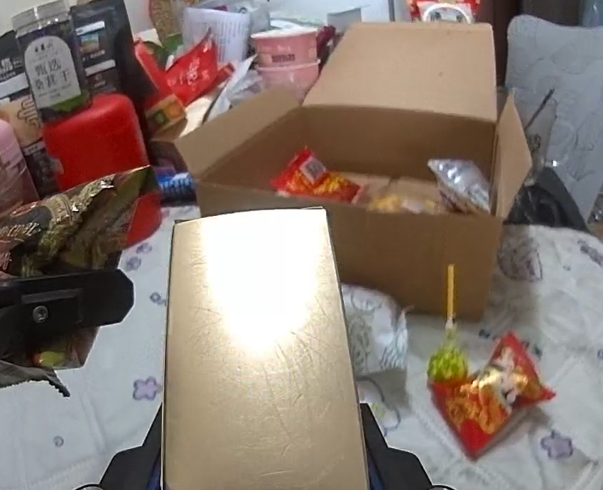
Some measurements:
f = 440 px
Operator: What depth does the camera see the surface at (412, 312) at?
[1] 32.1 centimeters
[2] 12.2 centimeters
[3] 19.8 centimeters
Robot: [1] 32.1 centimeters
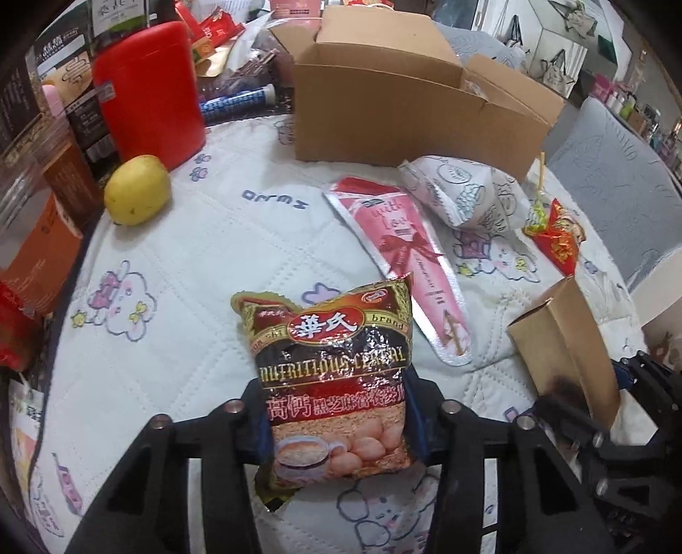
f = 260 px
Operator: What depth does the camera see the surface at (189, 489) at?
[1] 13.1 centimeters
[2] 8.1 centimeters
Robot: [2] 8.1 centimeters
